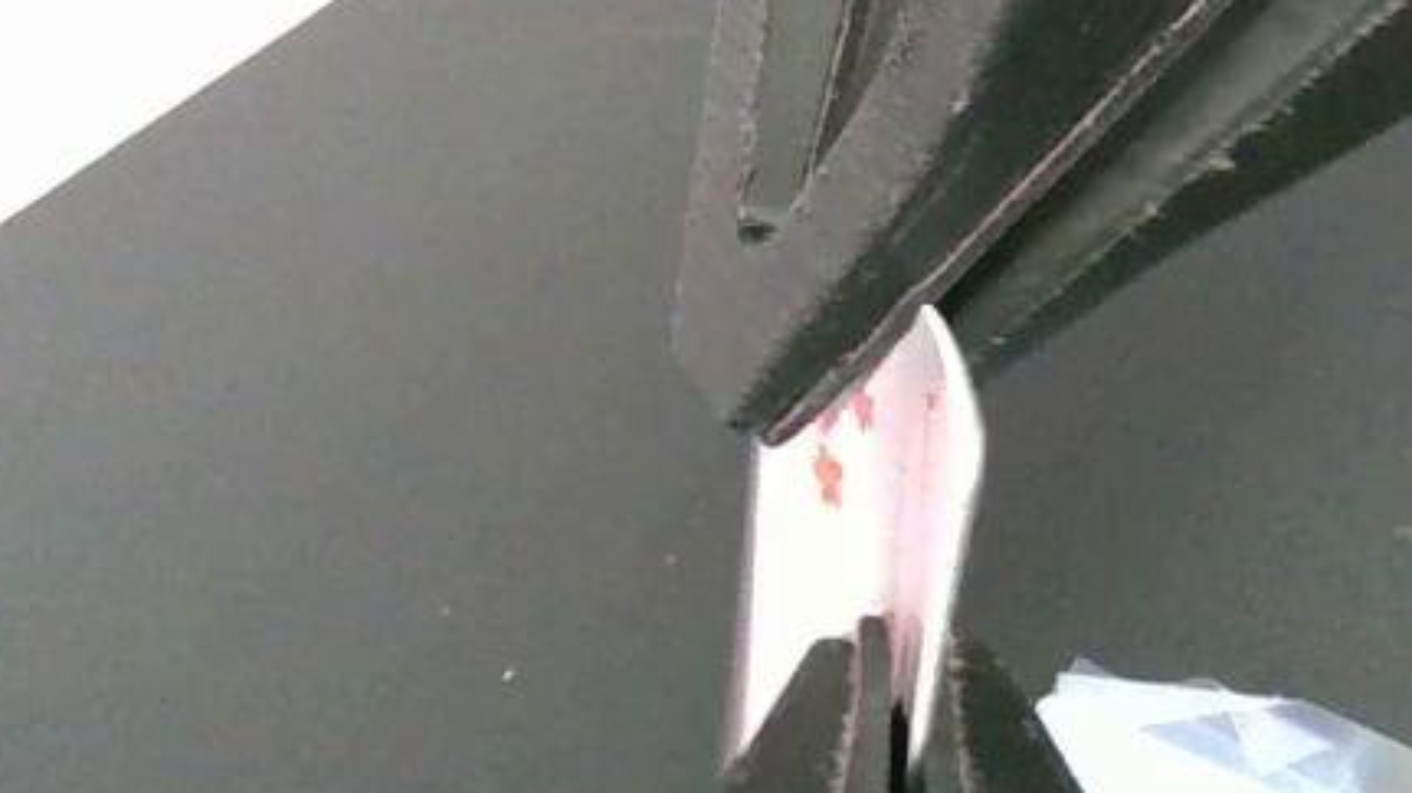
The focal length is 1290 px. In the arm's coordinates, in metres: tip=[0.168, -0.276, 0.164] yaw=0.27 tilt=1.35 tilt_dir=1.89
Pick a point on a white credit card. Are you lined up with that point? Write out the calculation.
White credit card: at (863, 506)
Where the gripper would land if lowered straight down: (904, 708)
Gap right in the picture: about -0.003 m
Gap up in the picture: about 0.019 m
Picture right, in the arm's axes = (cos(yaw), sin(yaw)) = (cos(0.27), sin(0.27)) = (0.964, 0.267)
Picture up, in the arm's axes = (-sin(yaw), cos(yaw)) = (-0.267, 0.964)
Move = gap right * picture right + gap up * picture up = -0.003 * (0.964, 0.267) + 0.019 * (-0.267, 0.964) = (-0.008, 0.018) m
Target = tip + move = (0.168, -0.276) + (-0.008, 0.018) = (0.160, -0.258) m
Distance to move = sqrt((-0.008)^2 + 0.018^2) = 0.01970 m
Lined up (within 0.02 m)? 0.01970 < 0.02, so yes
